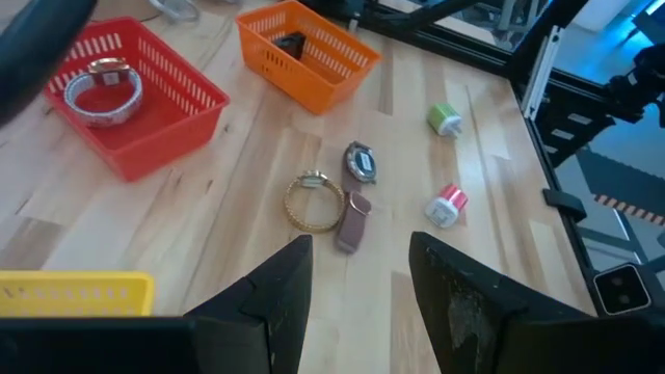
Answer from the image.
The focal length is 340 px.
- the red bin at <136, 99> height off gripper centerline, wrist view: 0.028m up.
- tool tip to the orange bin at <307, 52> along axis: 0.407m.
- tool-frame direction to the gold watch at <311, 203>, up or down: Down.
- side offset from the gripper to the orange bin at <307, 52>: 0.050m to the left.
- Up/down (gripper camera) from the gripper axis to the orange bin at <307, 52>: Up.
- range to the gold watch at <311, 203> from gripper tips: 0.225m.
